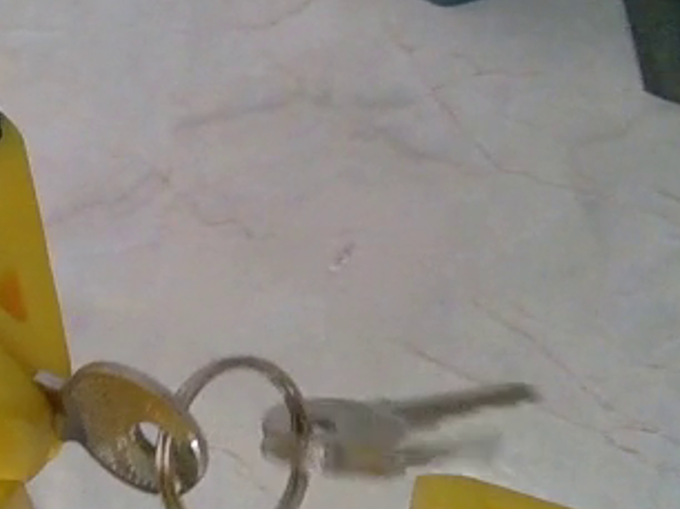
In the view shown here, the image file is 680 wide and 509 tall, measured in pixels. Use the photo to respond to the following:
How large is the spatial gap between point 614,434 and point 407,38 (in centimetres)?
11.1

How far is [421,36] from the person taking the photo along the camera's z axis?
0.762 feet

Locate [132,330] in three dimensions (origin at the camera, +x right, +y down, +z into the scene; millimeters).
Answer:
(-75, 27, 311)

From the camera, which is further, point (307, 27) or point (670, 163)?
point (307, 27)

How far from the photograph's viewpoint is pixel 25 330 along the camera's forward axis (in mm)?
92

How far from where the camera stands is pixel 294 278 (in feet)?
0.843

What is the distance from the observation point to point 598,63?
0.653 feet

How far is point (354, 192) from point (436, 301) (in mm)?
40

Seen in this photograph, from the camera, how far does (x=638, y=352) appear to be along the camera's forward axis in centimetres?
18.9

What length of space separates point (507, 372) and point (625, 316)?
0.030 m

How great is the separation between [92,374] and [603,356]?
13.2 centimetres

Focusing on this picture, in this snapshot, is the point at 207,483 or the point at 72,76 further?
the point at 72,76

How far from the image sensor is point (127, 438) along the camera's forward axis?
0.296ft

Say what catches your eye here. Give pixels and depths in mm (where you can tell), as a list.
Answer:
- key [107,421]: 90 mm
- ring [241,452]

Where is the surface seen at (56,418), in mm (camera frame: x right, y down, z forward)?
(-30, 18, 91)

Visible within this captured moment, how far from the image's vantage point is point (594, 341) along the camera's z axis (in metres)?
0.196

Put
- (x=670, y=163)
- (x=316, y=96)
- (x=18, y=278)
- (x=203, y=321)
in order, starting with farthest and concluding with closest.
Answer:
(x=203, y=321), (x=316, y=96), (x=670, y=163), (x=18, y=278)

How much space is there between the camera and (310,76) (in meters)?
0.259
